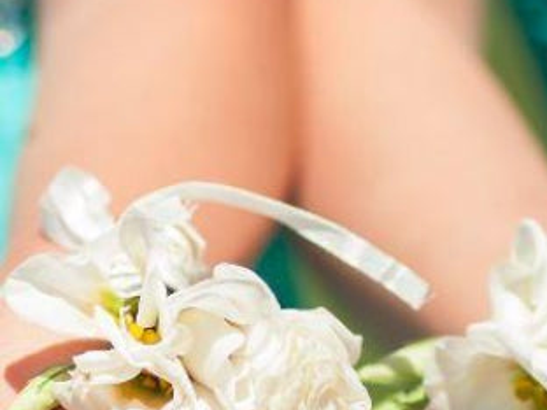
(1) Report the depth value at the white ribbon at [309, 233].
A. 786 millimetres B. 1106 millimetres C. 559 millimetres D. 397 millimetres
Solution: C. 559 millimetres
